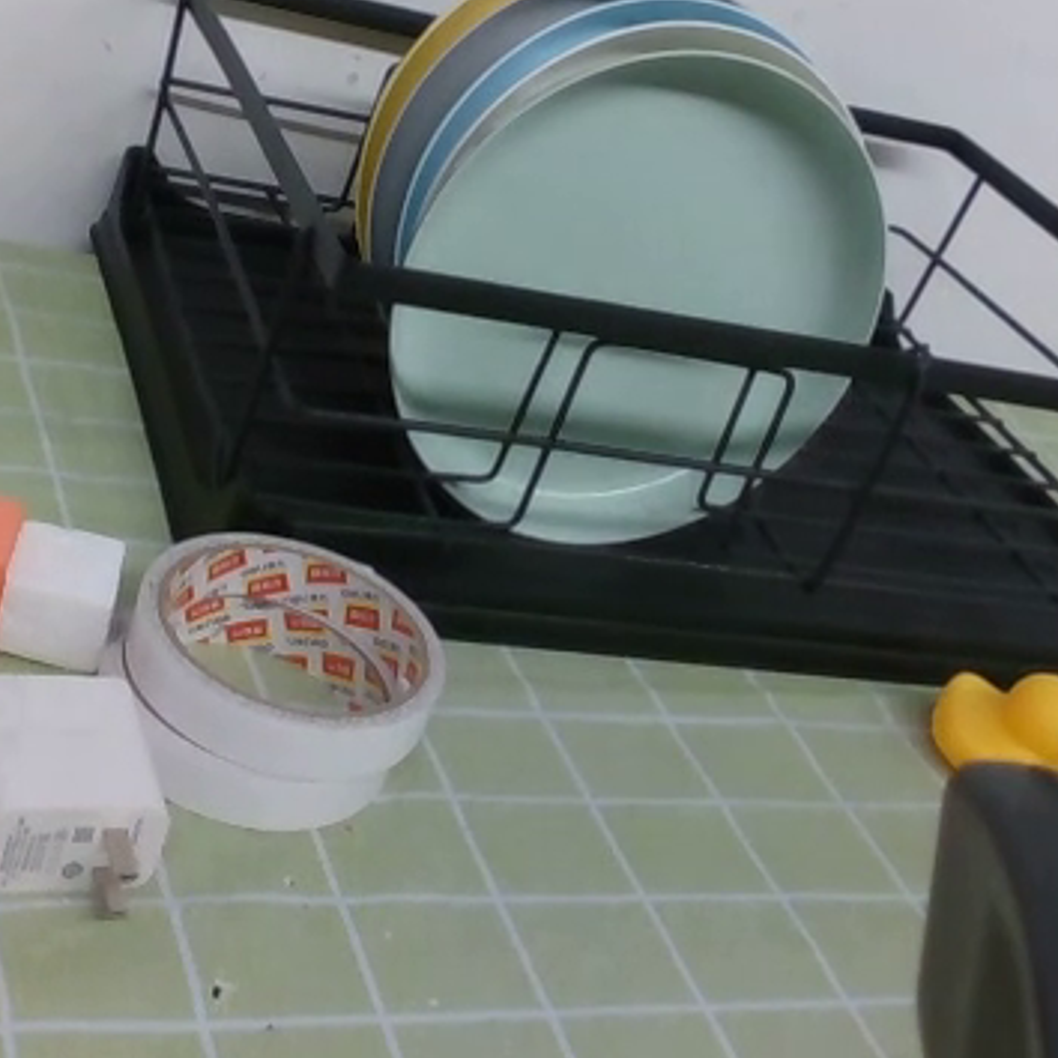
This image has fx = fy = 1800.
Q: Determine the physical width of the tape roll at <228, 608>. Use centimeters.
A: Roughly 9.0 centimeters.
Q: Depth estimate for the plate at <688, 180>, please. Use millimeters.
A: The plate at <688, 180> sits about 676 millimeters away.
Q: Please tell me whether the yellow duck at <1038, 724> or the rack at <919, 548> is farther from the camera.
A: The rack sits farther back.
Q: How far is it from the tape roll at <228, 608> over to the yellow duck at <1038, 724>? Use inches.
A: 11.0 inches or so.
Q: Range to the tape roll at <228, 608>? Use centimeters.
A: Depth: 56.8 centimeters.
